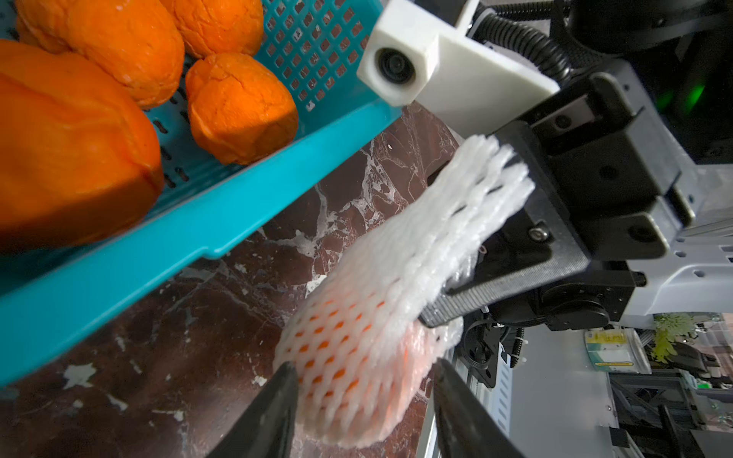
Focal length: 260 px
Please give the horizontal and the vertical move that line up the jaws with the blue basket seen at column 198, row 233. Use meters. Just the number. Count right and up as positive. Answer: -0.045, +0.056
